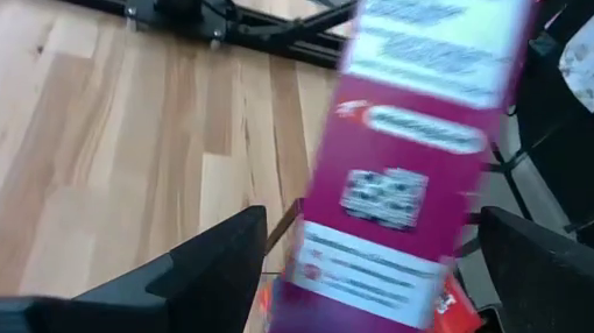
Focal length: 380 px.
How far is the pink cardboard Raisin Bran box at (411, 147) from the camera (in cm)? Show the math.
Real size ≈ 3.7 cm
Edges: (328, 123), (482, 168)
Size in the image = √((482 − 328)² + (168 − 123)²) = 160 px
Distance from the camera = focal length × real size / size in the image = 380 × 3.7 / 160 = 8.8 cm
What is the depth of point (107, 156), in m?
0.385
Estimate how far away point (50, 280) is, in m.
0.307
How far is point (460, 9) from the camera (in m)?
0.086
